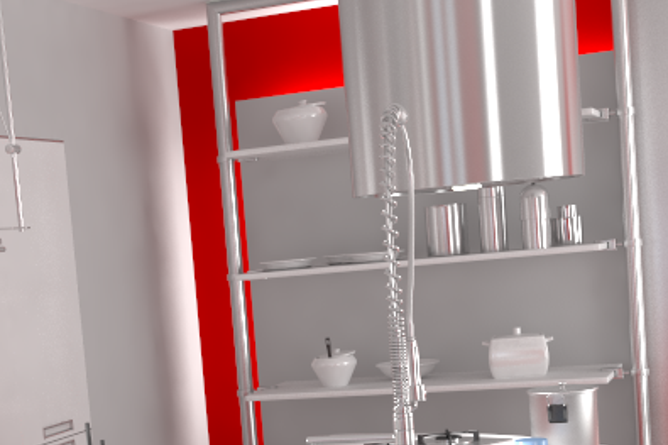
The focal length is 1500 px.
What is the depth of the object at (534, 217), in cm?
588.6
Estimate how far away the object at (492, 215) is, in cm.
599.7
